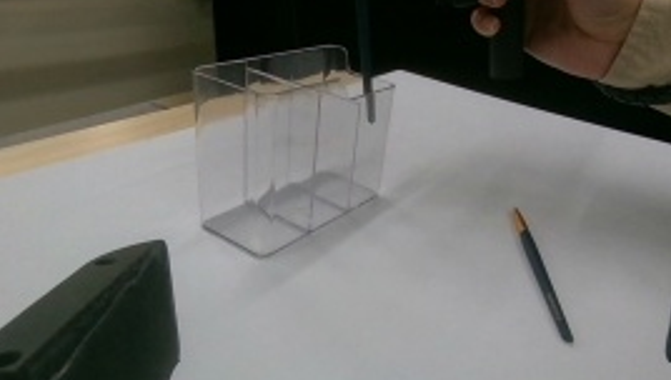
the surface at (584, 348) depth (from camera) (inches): 11
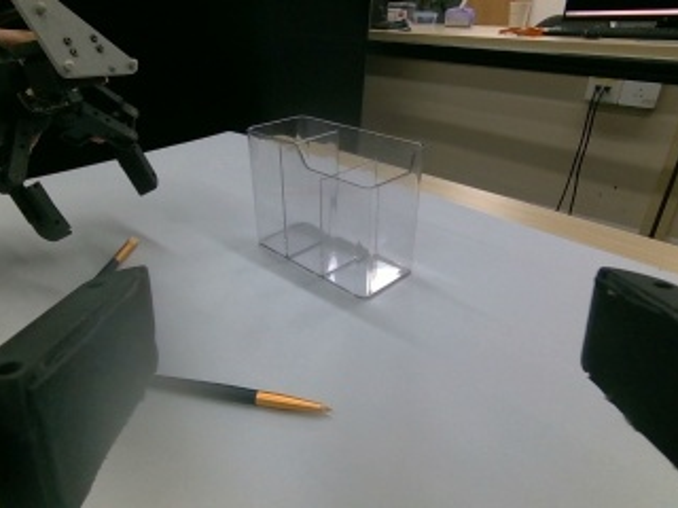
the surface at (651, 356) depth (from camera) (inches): 3
